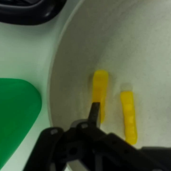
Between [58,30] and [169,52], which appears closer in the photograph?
[169,52]

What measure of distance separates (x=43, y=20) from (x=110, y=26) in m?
0.054

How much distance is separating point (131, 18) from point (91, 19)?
0.110 feet

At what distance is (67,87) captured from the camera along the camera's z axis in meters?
0.161

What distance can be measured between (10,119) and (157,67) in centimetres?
12.4

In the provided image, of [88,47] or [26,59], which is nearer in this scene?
[88,47]

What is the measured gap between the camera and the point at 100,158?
0.096 metres

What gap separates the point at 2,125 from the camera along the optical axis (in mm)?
125

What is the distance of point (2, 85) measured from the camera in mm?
152

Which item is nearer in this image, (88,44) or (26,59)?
(88,44)

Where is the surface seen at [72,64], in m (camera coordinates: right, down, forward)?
(-0.011, -0.019, 0.156)

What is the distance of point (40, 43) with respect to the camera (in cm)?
17.8

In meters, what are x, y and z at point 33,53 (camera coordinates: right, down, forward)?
(-0.051, -0.031, 0.182)

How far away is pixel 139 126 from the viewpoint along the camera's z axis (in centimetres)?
16.7

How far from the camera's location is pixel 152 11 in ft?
0.454

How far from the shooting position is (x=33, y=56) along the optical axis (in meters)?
0.183

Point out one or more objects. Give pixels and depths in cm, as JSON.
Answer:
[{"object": "green cup", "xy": [12, 99], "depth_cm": 14.6}, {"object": "whitish plate", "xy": [162, 59], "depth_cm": 14.6}]

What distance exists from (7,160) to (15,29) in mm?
118
